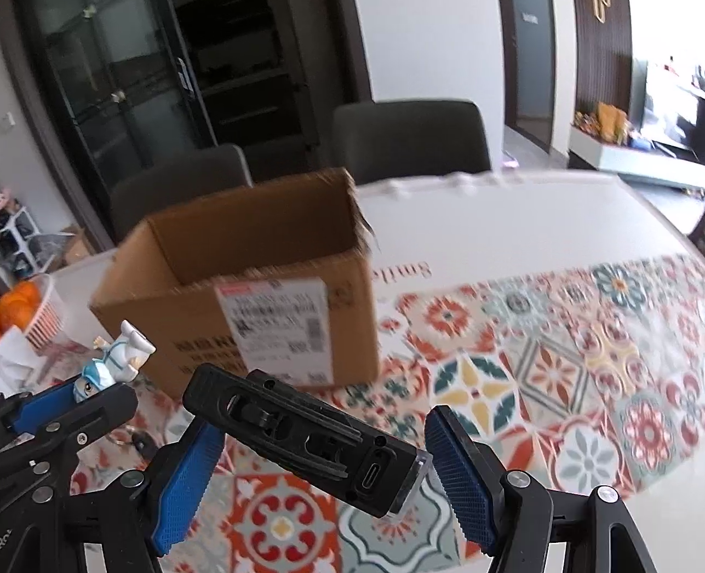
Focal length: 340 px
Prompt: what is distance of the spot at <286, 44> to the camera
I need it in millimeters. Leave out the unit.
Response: 1235

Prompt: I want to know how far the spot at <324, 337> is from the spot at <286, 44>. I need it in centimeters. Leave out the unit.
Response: 153.6

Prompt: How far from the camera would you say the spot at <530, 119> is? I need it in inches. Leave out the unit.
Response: 124.2

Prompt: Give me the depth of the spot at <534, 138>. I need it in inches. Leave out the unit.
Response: 111.9

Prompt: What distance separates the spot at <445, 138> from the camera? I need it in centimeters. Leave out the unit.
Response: 73.5

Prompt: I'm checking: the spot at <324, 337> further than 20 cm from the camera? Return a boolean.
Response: true

